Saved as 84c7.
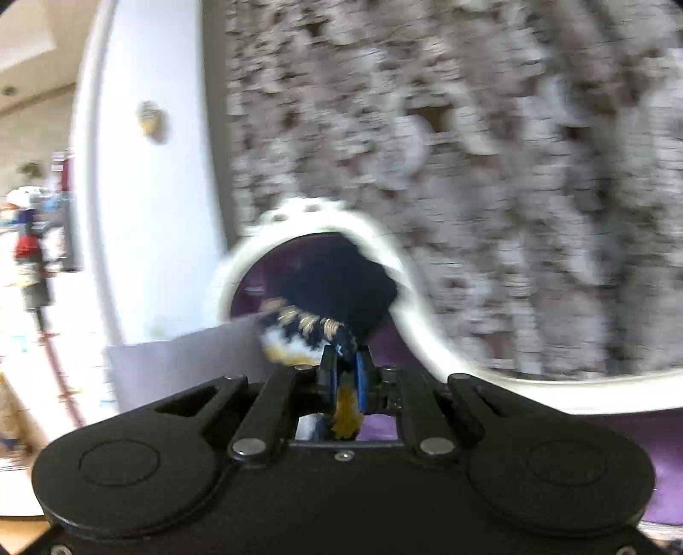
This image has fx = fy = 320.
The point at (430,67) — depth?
I'd say 37.6 cm.

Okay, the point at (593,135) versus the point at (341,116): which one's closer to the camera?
Pretty sure it's the point at (593,135).

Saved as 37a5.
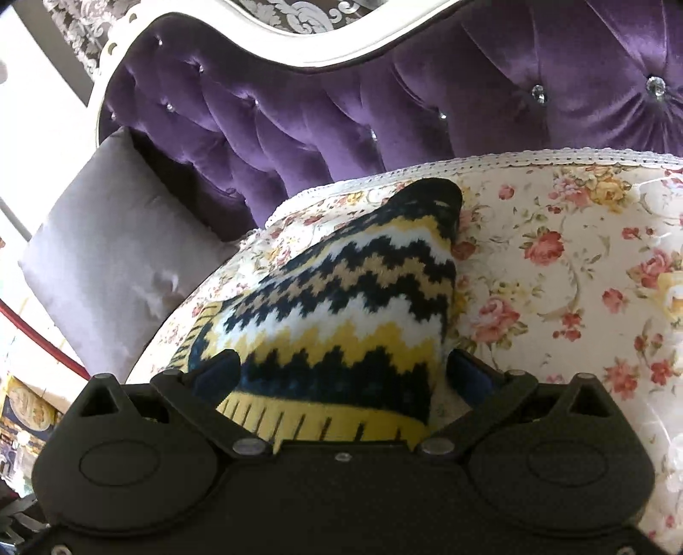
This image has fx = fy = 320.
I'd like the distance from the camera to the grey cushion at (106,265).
Depth: 41.1 cm.

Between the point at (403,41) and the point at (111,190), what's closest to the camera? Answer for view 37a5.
Looks like the point at (403,41).

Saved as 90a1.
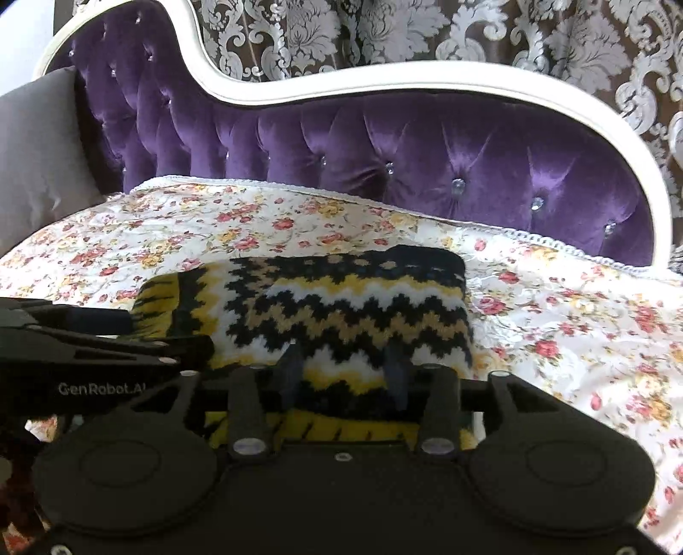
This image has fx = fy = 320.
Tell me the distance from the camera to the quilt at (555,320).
Somewhere near 21.7 cm.

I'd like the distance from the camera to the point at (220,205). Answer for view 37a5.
Approximately 53.7 cm.

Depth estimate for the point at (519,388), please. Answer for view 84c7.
39.2 cm, roughly.

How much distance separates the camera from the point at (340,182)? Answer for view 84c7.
Around 63.1 cm.

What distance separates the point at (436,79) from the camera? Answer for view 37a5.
Roughly 21.6 cm.

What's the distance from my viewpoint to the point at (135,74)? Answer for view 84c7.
63.7 cm, roughly.

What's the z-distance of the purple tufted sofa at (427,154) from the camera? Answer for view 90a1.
That's 33.4 cm.

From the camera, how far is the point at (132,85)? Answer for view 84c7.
63.6 cm, roughly.

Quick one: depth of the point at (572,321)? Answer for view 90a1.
The camera is 21.5 cm from the point at (572,321).

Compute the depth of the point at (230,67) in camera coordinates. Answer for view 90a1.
45.0 cm, roughly.

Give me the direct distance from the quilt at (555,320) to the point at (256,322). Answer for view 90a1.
22.7 cm

